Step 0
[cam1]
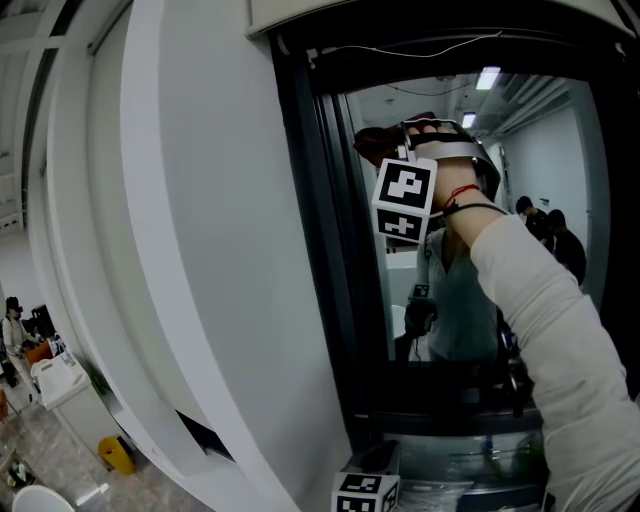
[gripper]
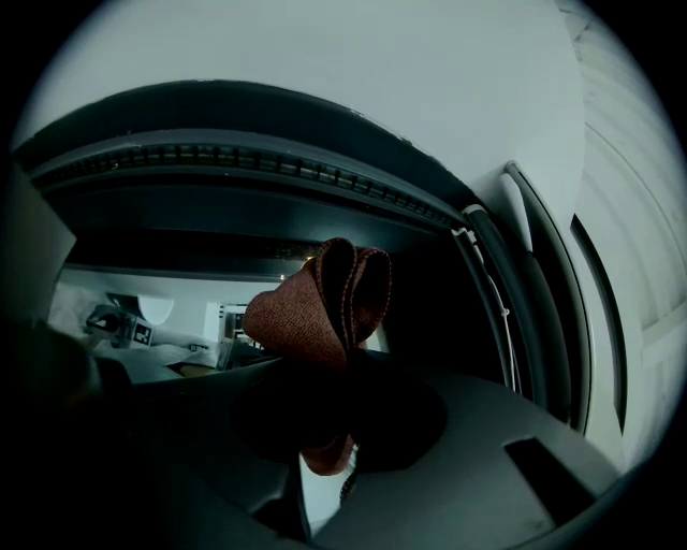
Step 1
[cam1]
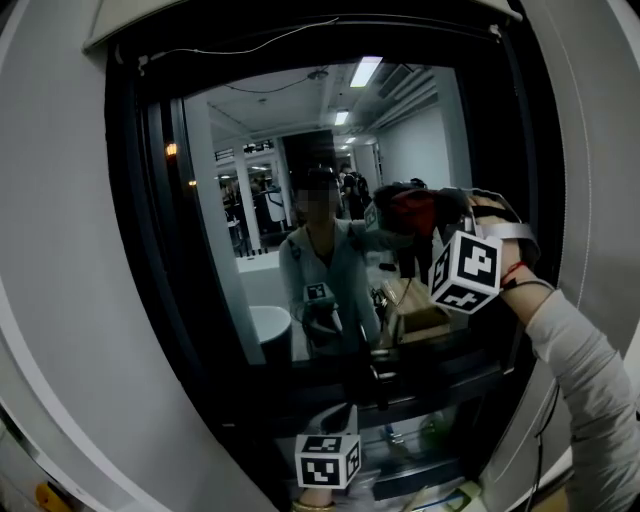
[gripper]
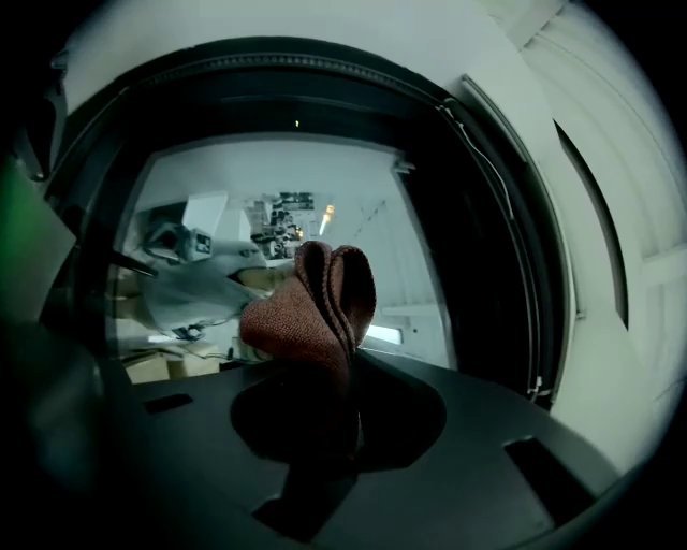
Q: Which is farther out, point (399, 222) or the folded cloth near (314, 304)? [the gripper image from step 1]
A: point (399, 222)
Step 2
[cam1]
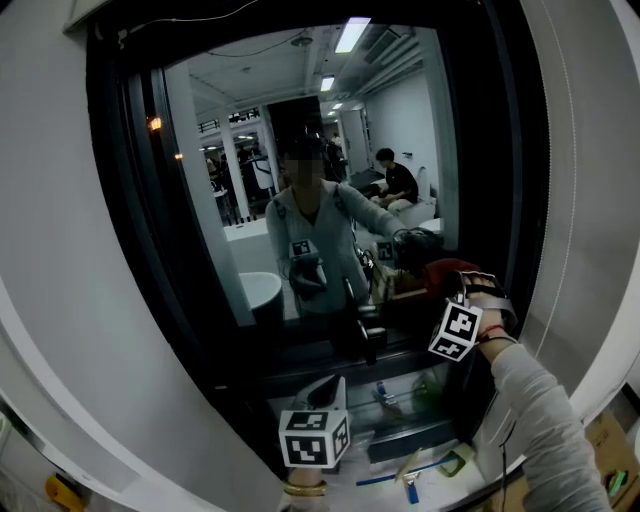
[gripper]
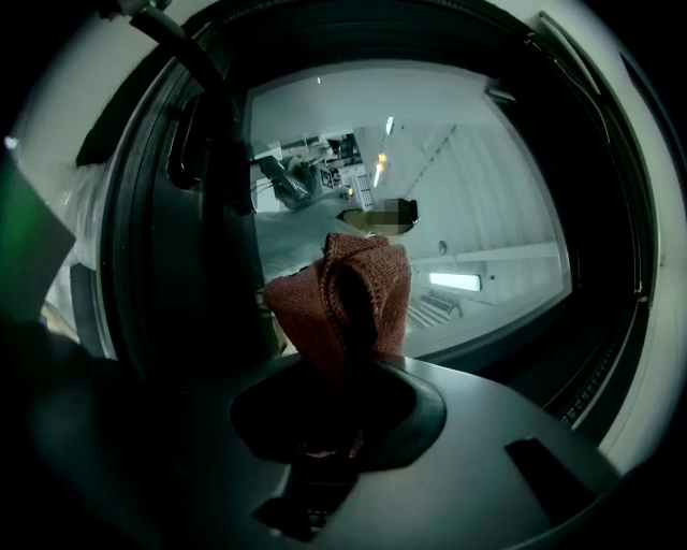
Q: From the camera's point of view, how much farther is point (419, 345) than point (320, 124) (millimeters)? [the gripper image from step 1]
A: roughly 1483 millimeters
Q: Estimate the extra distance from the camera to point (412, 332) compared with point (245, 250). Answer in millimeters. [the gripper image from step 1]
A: roughly 1216 millimeters
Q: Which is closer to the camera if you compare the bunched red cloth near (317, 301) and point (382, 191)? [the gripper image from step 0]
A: the bunched red cloth near (317, 301)
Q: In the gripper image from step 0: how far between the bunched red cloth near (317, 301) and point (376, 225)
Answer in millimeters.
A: roughly 111 millimeters
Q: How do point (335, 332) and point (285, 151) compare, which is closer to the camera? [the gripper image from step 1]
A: point (335, 332)
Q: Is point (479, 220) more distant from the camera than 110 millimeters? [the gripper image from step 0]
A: yep
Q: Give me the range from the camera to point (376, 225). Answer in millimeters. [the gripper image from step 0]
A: roughly 166 millimeters
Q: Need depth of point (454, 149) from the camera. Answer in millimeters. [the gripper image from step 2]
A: roughly 1590 millimeters
